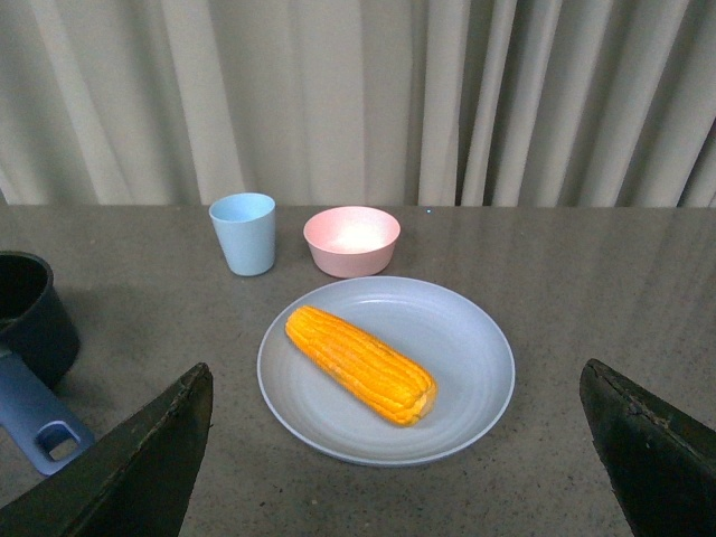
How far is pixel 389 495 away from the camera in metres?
0.32

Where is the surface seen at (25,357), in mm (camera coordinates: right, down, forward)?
(-284, 71, 376)

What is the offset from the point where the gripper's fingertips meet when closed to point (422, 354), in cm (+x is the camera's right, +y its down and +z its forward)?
(5.4, 5.5, 33.1)

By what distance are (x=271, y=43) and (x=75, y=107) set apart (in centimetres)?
31.2

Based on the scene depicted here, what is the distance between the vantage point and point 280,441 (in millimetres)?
357

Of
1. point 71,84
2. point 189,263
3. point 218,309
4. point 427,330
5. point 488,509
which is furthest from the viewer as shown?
point 71,84

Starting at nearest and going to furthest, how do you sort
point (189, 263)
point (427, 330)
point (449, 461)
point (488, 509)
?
point (488, 509) < point (449, 461) < point (427, 330) < point (189, 263)

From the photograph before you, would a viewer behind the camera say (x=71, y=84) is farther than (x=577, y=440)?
Yes

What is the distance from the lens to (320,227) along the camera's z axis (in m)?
0.60

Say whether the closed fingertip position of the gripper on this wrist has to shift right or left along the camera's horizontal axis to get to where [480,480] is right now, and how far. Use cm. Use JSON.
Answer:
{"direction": "right", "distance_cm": 8.3}

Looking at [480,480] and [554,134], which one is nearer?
[480,480]

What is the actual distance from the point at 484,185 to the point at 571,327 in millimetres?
318

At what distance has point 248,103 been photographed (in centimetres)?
66.3

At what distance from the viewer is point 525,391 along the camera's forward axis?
400 mm

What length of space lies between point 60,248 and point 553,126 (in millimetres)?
731

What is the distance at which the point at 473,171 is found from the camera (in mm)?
679

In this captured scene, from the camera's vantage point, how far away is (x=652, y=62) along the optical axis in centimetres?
58.0

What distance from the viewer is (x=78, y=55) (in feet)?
2.00

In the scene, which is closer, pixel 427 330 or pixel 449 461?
pixel 449 461

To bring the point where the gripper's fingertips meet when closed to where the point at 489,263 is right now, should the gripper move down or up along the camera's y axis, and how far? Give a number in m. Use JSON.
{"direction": "up", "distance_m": 0.036}

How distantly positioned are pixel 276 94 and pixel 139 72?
200 millimetres

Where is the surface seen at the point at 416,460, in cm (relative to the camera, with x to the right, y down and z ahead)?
(4.1, 13.1, 31.1)

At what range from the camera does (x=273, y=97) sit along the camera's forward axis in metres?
0.66

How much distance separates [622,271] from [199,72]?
2.061 ft

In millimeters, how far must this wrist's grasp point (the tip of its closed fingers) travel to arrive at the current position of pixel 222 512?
274

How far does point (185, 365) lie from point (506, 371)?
0.30 m

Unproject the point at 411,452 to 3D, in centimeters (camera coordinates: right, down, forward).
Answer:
(4.1, 13.7, 34.2)
